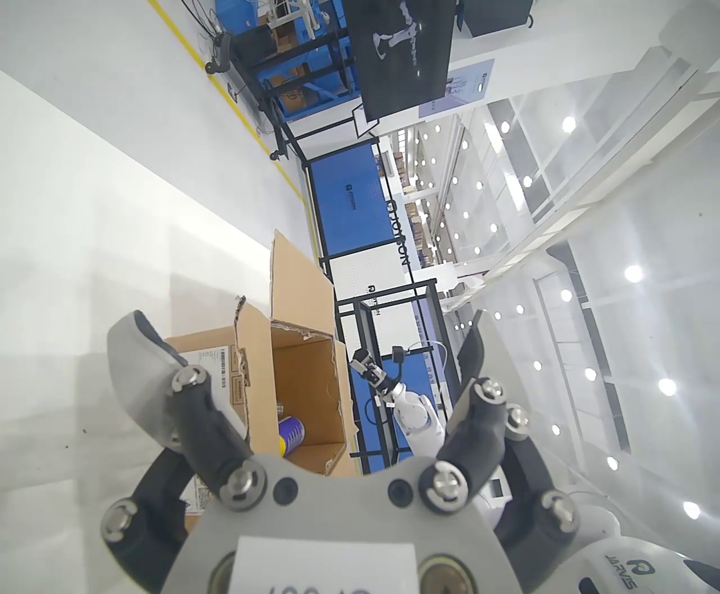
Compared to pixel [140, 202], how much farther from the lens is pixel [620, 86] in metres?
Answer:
2.78 meters.
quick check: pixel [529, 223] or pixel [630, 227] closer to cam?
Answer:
Pixel [630, 227] is closer.
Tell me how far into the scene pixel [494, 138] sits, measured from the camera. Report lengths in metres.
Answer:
It's about 4.70 meters away.
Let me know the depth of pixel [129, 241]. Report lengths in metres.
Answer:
I'd say 0.34 meters.
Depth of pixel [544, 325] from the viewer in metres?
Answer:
Estimated at 5.56 meters.
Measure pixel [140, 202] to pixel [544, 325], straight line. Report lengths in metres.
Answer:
I'd say 6.93 meters.
